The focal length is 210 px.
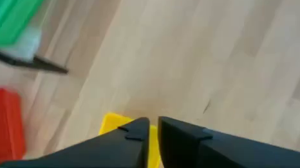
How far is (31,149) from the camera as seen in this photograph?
398 millimetres

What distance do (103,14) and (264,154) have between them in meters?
0.415

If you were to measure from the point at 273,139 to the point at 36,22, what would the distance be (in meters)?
0.469

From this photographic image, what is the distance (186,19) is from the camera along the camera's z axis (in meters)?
0.427

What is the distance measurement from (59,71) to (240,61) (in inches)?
13.58

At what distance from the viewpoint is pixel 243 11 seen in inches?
17.10

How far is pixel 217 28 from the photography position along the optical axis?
0.430m

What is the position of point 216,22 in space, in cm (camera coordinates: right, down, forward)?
(13.1, -12.2, 43.0)

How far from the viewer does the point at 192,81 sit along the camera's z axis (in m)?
0.424

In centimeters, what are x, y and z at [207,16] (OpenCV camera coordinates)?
(11.2, -13.4, 42.9)

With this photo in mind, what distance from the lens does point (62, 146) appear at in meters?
0.403

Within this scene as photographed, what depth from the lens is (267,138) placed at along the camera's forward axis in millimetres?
431

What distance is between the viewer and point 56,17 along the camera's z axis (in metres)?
0.410

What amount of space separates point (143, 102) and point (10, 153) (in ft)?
0.928

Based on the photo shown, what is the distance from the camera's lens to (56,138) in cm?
40.3

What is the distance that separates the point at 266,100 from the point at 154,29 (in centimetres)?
26.6

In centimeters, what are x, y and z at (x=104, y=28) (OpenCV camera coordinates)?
(-9.2, -11.3, 41.6)

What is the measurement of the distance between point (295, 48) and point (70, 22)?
1.485ft
